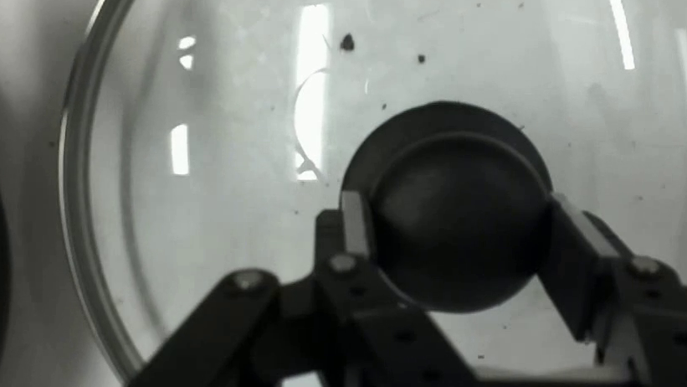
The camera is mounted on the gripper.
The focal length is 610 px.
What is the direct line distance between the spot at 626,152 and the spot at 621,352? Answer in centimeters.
about 12 centimeters
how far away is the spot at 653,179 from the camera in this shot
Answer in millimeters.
about 218 millimeters
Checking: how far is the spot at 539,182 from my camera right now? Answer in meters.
about 0.16 meters
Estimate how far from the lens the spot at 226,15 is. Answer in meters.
about 0.22 meters
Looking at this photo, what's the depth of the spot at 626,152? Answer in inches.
about 9 inches
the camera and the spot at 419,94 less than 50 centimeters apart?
yes
